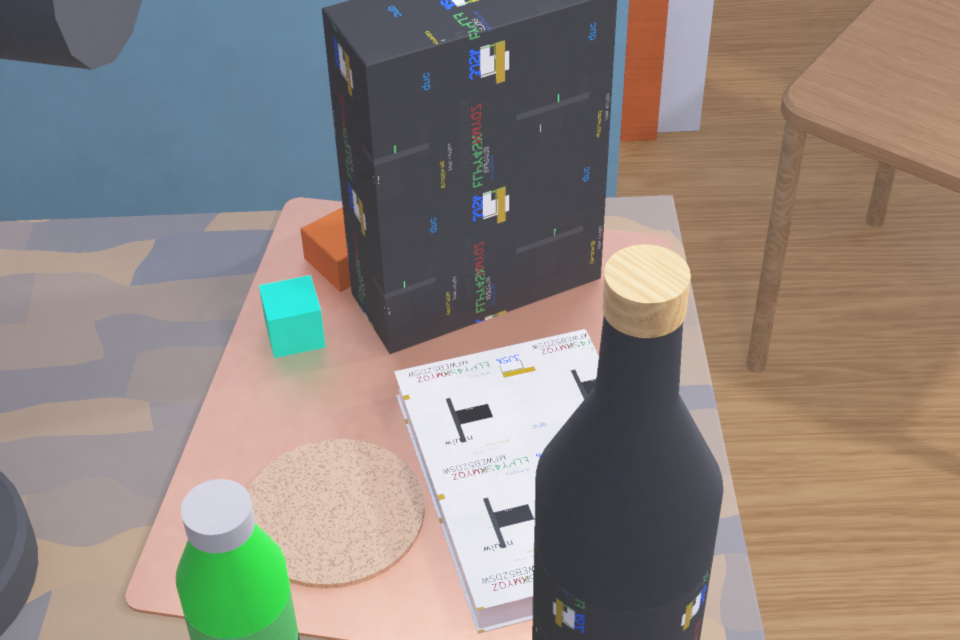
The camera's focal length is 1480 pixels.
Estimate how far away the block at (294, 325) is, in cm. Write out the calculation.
Physical span ≈ 4.5 cm
Edges: (285, 280), (300, 352)
Span in the image = √((300 - 285)² + (352 - 280)²) = 74 px
Depth = focal length × physical span / span in the image = 1480 × 4.5 / 74 = 90.0 cm
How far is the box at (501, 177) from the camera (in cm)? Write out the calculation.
Physical span ≈ 16.0 cm
Edges: (339, 177), (606, 177)
Span in the image = 606 - 339 = 267 px
Depth = focal length × physical span / span in the image = 1480 × 16.0 / 267 = 88.7 cm
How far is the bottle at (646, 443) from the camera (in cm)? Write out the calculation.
Physical span ≈ 6.2 cm
Edges: (550, 441), (707, 445)
Span in the image = √((707 - 550)² + (445 - 441)²) = 157 px
Depth = focal length × physical span / span in the image = 1480 × 6.2 / 157 = 58.4 cm
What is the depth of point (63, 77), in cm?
131.9
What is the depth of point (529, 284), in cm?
92.6
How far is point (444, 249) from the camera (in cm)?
87.1
